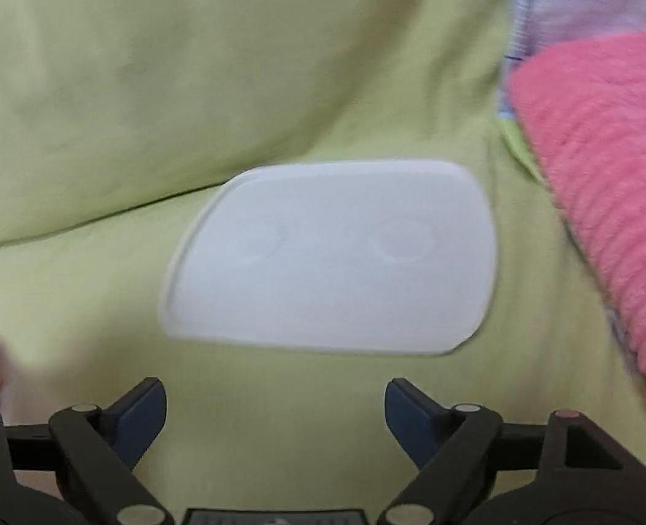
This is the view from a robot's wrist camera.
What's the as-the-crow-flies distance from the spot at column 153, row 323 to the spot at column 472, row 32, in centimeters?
approx 41.5 centimeters
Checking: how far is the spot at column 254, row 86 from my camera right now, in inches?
Estimated at 17.2 inches.
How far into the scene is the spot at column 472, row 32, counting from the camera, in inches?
Maybe 15.7 inches.
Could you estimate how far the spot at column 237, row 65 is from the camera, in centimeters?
The spot at column 237, row 65 sits about 41.8 centimeters away.
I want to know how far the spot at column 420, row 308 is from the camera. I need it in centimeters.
34.0 centimeters.
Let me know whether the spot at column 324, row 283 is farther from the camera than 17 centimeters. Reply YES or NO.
YES
